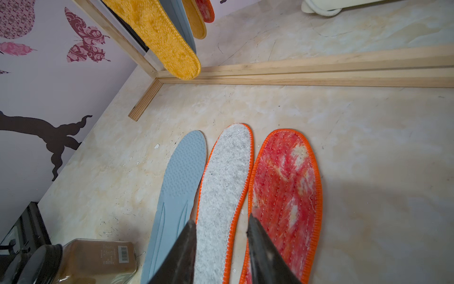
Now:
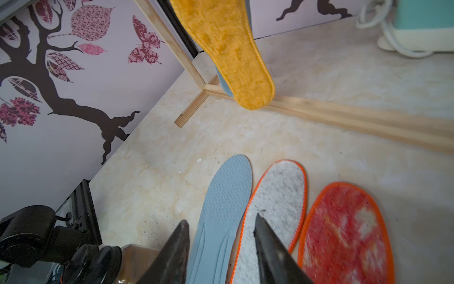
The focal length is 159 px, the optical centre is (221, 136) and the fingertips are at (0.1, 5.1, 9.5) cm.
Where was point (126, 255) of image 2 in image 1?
[69, 251]
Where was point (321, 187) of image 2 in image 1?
[264, 138]
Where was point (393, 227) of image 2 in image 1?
[319, 154]
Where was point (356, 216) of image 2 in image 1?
[292, 153]
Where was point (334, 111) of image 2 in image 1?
[268, 69]
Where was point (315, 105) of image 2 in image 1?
[253, 67]
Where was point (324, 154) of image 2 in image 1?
[266, 111]
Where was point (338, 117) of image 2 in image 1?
[273, 75]
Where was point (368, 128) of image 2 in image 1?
[297, 79]
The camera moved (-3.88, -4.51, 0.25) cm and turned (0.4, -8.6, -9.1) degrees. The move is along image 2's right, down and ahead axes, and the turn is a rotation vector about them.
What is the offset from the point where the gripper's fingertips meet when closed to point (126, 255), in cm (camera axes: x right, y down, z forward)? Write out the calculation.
Same point in image 1: (69, 251)
Lens distortion: small
With the camera's turn undone = (69, 251) rotated by (-0.4, 8.6, 9.1) degrees = (95, 218)
Shift in y = 218 - 255 = -37 px
Pixels from centre = 218 - 136 = 82 px
Depth = (focal length * move down - pixels from centre * move ahead) / shift = (159 * (-4.51) - 82 * 0.25) / (-37) = (-717.09 - 20.5) / (-37) = -737.59 / (-37) = 19.9 cm
Right of the camera ~ -11.9 cm
Down from the camera ~ 13.8 cm
From the fingertips = (right, down, depth) - fingertips = (-11.9, 13.8, 19.9) - (0.1, 5.1, 9.5) = (-12.0, 8.7, 10.4) cm
Would closing now pinch that exact spot? no
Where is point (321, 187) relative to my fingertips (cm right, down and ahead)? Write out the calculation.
Same point in image 1: (264, 138)
Lens distortion: small, but non-square pixels can throw off triangulation
Depth ~ 20.9 cm
Right of the camera ~ 13.2 cm
Down from the camera ~ 6.2 cm
From the fingertips = (right, down, depth) - fingertips = (13.2, 6.2, 20.9) - (0.1, 5.1, 9.5) = (13.1, 1.1, 11.4) cm
Would closing now pinch that exact spot? no
